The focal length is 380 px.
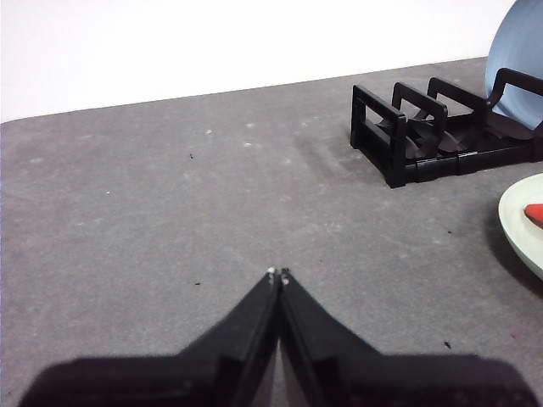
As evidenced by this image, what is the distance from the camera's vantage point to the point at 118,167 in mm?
485

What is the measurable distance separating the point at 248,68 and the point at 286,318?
0.698m

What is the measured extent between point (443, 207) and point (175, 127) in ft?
1.320

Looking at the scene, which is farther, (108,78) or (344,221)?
(108,78)

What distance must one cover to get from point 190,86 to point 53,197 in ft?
1.221

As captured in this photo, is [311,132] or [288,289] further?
[311,132]

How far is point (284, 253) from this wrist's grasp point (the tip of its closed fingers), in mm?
195

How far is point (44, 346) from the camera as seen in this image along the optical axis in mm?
263

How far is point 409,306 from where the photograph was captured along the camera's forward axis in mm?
272

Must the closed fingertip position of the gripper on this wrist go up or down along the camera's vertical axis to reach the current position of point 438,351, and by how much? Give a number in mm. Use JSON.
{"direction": "down", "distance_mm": 65}

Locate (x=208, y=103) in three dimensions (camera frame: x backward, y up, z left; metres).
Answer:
(-0.682, 0.179, 0.123)

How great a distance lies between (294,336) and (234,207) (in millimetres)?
307

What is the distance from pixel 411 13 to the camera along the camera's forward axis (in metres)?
0.760

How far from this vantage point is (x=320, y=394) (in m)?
0.068

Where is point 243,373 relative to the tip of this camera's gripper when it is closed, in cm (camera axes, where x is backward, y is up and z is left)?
(5.9, -0.5, 0.6)

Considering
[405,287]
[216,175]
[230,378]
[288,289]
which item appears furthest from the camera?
[216,175]

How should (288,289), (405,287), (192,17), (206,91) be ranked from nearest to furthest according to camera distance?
1. (288,289)
2. (405,287)
3. (192,17)
4. (206,91)

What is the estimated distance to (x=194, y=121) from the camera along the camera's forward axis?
23.87 inches

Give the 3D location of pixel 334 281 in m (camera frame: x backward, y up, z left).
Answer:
(-0.296, -0.060, -0.044)

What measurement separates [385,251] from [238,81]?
529 mm

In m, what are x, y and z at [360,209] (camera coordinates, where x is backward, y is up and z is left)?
(-0.377, -0.005, -0.081)

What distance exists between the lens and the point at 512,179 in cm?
40.7

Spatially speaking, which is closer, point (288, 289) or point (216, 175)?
point (288, 289)

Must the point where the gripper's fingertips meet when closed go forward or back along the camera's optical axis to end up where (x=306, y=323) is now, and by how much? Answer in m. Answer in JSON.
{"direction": "back", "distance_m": 0.041}

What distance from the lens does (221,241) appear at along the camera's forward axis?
346 millimetres

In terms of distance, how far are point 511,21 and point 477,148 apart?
0.675 ft

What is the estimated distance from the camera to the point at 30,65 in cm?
64.2
